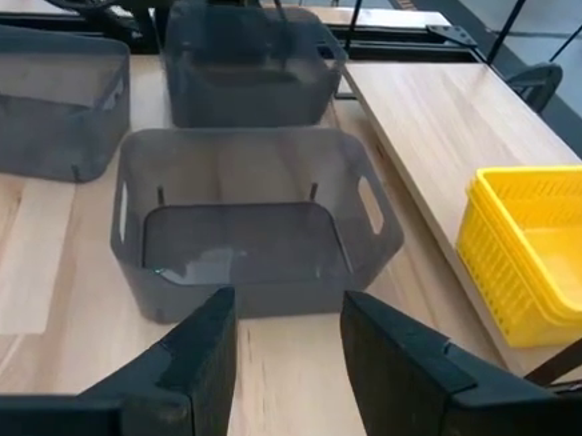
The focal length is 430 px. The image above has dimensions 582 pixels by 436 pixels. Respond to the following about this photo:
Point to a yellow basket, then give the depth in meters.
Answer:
[577,254], 0.360 meters

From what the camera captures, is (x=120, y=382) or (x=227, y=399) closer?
(x=120, y=382)

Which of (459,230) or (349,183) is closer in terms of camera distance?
(459,230)

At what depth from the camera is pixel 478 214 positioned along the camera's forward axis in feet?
1.032

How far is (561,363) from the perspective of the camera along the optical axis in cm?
25.8

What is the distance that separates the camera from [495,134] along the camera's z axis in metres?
0.483

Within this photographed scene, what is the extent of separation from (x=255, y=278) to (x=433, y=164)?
8.19 inches

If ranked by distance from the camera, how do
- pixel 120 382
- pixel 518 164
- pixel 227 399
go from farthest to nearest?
1. pixel 518 164
2. pixel 227 399
3. pixel 120 382

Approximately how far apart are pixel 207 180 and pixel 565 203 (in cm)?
29.1

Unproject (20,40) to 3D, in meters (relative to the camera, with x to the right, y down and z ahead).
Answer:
(-0.296, -0.194, 0.450)

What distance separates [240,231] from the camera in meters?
0.393

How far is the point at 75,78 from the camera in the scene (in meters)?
0.474

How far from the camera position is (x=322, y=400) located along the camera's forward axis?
302 mm

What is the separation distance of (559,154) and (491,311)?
24.6cm

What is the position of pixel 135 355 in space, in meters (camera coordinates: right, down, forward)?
(-0.112, 0.099, 0.299)

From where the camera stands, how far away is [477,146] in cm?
46.3

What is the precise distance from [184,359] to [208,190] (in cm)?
34.2

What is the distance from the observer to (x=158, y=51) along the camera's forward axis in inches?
22.76
